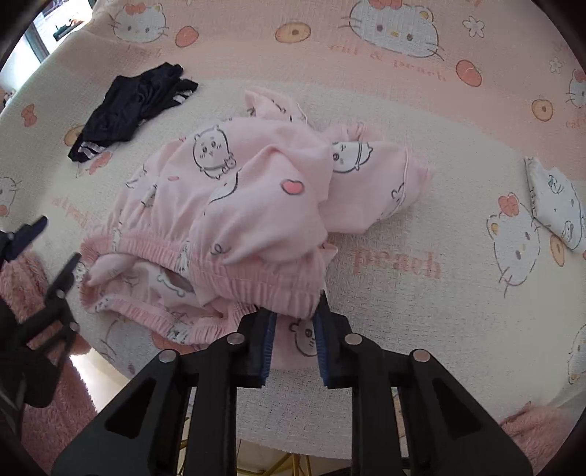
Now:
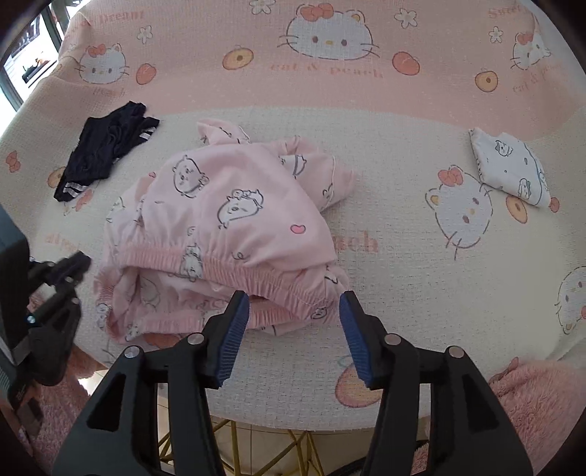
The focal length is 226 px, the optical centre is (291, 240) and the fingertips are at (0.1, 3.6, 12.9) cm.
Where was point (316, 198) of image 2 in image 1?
[382, 199]
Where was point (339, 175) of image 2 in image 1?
[412, 173]
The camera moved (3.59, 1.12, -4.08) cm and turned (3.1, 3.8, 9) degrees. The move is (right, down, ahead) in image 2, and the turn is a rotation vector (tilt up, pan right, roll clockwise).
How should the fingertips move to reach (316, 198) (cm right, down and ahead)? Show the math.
Match in image 1: (382, 199)
Lens distortion: too large to triangulate
Depth ≈ 20.4 cm
Right of the camera = (x - centre x) · depth / focal length = (316 - 291) · 20.4 / 226 = 2.3 cm
Down from the camera = (y - centre y) · depth / focal length = (198 - 240) · 20.4 / 226 = -3.8 cm
Offset = (right, down, depth) - fingertips = (2.3, -3.8, 20.4) - (0.1, 3.6, 12.9) = (2.2, -7.4, 7.5) cm
Would the fingertips close on that exact spot? no
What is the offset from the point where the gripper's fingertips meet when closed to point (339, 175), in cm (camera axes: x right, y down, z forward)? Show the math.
Match in image 1: (412, 173)
Lens distortion: too large to triangulate
Depth ≈ 21.2 cm
Right of the camera ≈ 4.7 cm
Down from the camera ≈ -6.4 cm
Offset = (right, down, depth) - fingertips = (4.7, -6.4, 21.2) - (0.1, 3.6, 12.9) = (4.6, -10.0, 8.3) cm
Would the fingertips close on that exact spot? no
